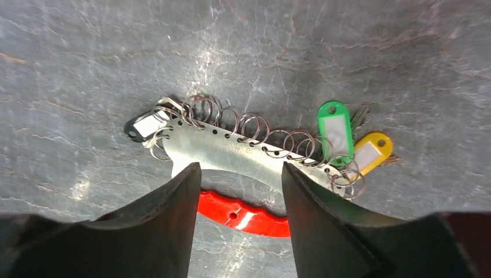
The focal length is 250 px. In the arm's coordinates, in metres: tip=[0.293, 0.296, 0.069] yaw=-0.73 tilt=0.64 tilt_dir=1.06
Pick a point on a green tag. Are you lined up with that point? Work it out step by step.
Green tag: at (333, 114)
Going straight down, the gripper lands at: (250, 147)
Offset right in the picture ≈ 0.060 m
Offset up in the picture ≈ 0.026 m
Picture right, in the arm's axes = (cos(yaw), sin(yaw)) = (cos(-0.73), sin(-0.73)) = (0.745, -0.667)
Picture up, in the arm's axes = (-sin(yaw), cos(yaw)) = (0.667, 0.745)
Move = offset right · picture right + offset up · picture up = 0.060 · (0.745, -0.667) + 0.026 · (0.667, 0.745) = (0.062, -0.021) m
Goal = tip + move = (0.293, 0.296) + (0.062, -0.021) = (0.355, 0.275) m
Length of the move = √(0.062² + (-0.021)²) = 0.065 m
Lined up (within 0.02 m)? 0.065 ≥ 0.02, so no
